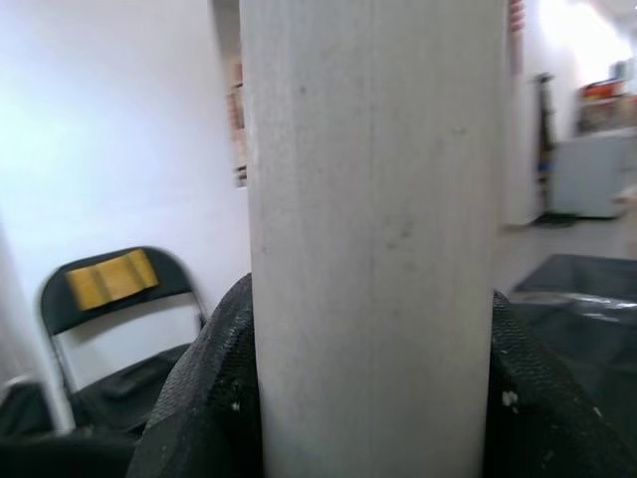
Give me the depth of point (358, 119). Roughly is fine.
I'd estimate 5 centimetres.
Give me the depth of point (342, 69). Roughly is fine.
I'd estimate 5 centimetres.
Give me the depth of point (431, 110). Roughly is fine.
I'd estimate 5 centimetres.
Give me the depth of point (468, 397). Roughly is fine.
I'd estimate 6 centimetres.
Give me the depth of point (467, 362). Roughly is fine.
I'd estimate 6 centimetres.
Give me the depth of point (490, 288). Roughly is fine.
I'd estimate 6 centimetres.
